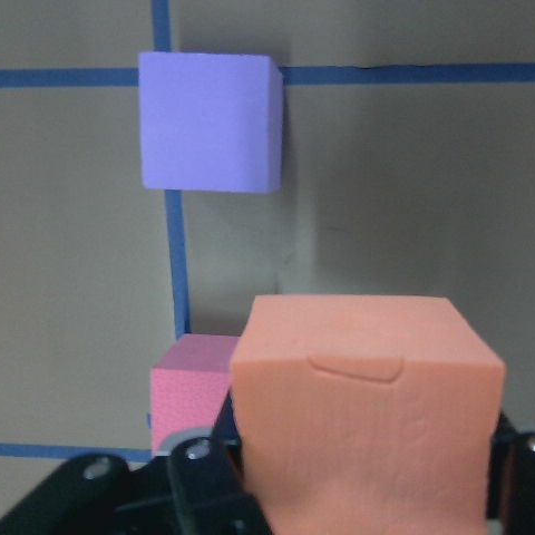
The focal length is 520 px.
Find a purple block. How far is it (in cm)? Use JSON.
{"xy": [211, 106], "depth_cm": 23.6}
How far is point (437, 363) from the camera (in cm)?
11.9
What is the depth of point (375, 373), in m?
0.12
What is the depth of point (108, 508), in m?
0.10
